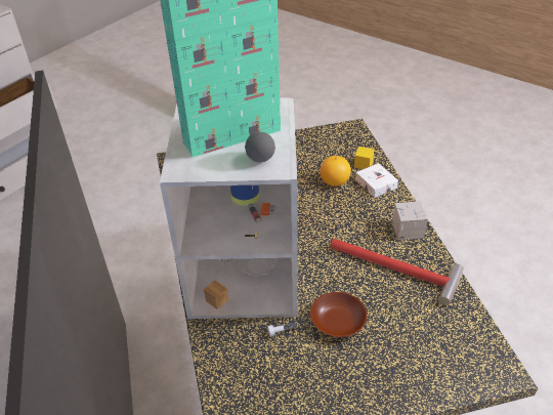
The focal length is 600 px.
**What's the depth to the box @ [223, 57], in feet? Tell me briefly.**
Somewhere near 3.3 feet.

**Find the distance between the bowl @ [338, 314] and the camera. Answer in feet. Tell me briefly.**
4.3 feet.

**I wonder if the spot at pixel [496, 212] is further away from the camera than the spot at pixel [240, 12]. (yes/no)**
yes

**Can you tell how far the spot at pixel [460, 356] is from the camera, in feet? Tell me briefly.**
Estimated at 4.0 feet.

**For this image, determine the depth of the spot at pixel [334, 233]. Answer in feet. Tell me briefly.**
I'd estimate 4.9 feet.

**Give me the range from the camera to the spot at pixel [234, 142]. Answer in feet. Tell me briefly.**
The spot at pixel [234, 142] sits about 3.7 feet away.

